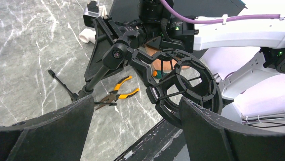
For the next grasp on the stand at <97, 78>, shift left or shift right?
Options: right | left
left
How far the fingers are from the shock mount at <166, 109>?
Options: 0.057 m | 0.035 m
0.035 m
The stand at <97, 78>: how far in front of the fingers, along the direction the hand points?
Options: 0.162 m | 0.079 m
0.079 m
